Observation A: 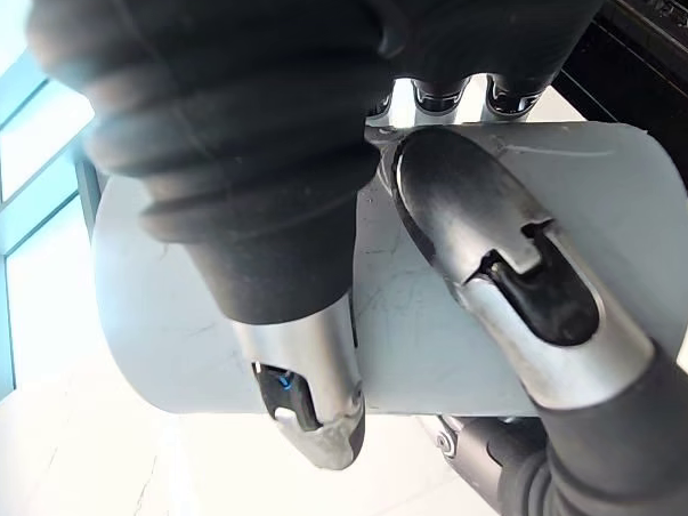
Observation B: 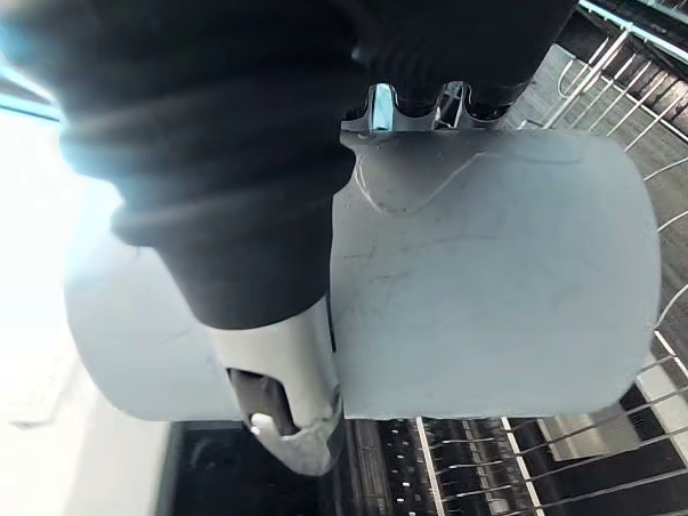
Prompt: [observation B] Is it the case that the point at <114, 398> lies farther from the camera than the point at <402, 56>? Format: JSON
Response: {"estimate": true}

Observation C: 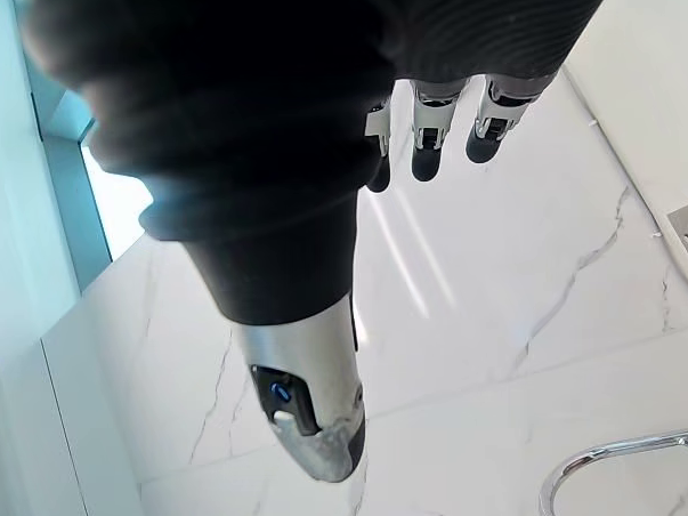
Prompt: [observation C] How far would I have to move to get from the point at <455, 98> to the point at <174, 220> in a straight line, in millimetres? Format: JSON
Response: {"estimate_mm": 119}

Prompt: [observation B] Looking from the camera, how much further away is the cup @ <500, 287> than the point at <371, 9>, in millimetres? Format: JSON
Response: {"estimate_mm": 31}

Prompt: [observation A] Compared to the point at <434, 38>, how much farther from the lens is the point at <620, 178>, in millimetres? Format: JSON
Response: {"estimate_mm": 21}

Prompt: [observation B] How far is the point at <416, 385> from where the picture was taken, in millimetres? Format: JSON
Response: {"estimate_mm": 91}

